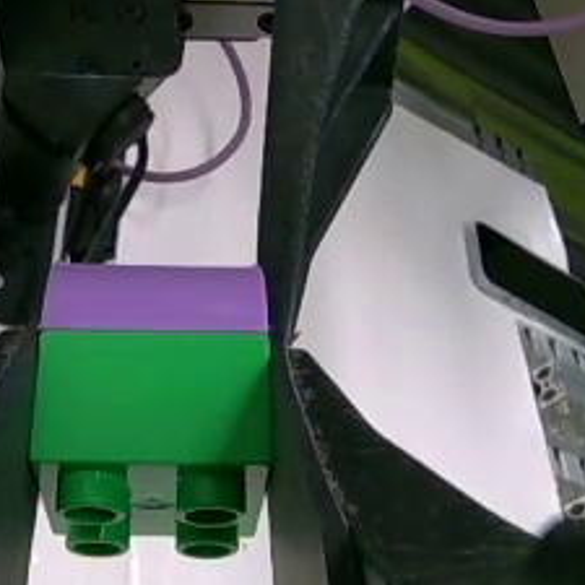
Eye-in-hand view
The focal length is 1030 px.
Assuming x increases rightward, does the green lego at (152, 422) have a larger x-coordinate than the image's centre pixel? No
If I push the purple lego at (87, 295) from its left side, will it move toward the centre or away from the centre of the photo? Toward the centre
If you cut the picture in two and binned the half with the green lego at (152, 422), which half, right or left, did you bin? Left
